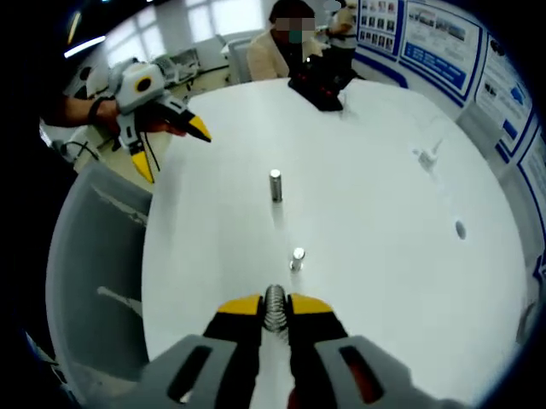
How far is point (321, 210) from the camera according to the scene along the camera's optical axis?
0.840ft

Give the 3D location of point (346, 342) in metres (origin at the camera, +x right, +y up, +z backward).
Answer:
(0.027, -0.050, -0.050)

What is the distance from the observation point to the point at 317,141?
0.333 metres

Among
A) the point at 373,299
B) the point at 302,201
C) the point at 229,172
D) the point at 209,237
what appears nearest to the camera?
the point at 373,299

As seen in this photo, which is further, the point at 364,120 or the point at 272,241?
the point at 364,120

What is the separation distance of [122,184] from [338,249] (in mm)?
380

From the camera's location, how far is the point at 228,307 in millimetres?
84

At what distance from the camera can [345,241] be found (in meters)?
0.230

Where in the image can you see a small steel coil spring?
(273, 313)

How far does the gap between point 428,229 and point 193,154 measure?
478 mm

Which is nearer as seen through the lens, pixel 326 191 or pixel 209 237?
pixel 209 237

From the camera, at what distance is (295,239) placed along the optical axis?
23.7 centimetres

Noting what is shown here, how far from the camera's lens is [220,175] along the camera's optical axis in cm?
30.2

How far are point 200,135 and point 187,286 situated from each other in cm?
21.7

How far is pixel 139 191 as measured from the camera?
27.4 centimetres

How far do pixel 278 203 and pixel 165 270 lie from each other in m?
0.202

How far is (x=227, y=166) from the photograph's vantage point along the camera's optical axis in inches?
12.26

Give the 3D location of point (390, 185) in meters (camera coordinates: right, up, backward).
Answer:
(0.205, 0.047, -0.272)
